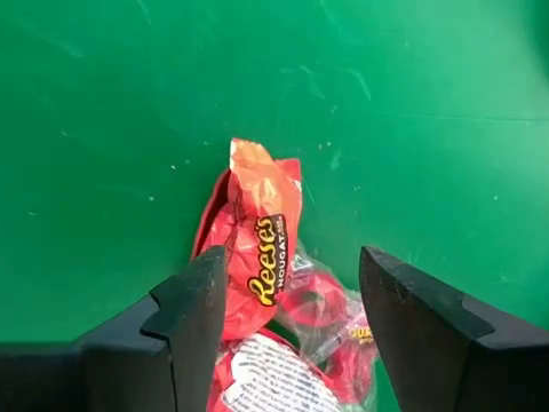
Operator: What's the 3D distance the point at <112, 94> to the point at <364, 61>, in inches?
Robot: ~4.0 in
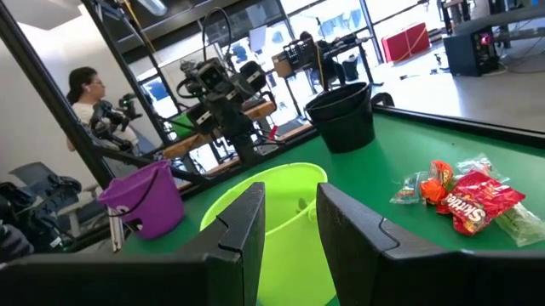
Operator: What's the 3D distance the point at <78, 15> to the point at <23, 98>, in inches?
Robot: ~43.1 in
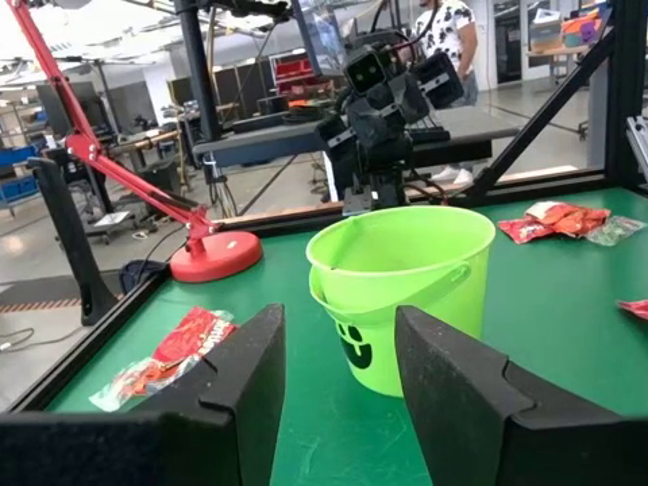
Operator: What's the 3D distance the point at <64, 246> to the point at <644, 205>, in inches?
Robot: ~107.1 in
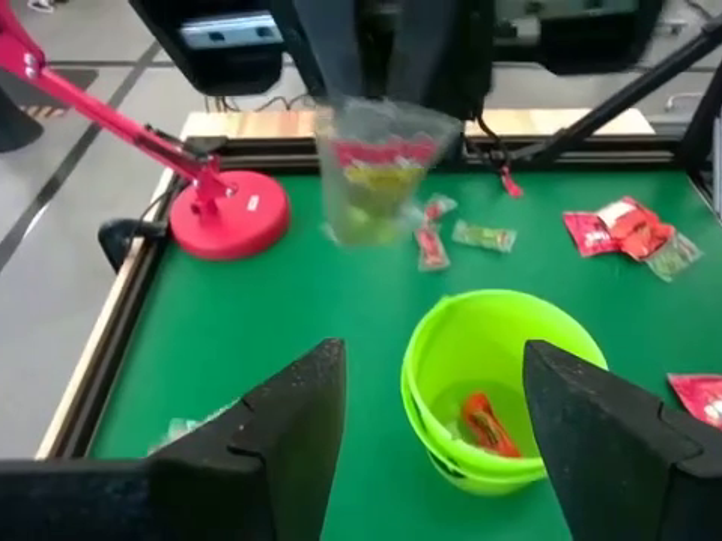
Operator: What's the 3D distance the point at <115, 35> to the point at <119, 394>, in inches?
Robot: ~134.5 in
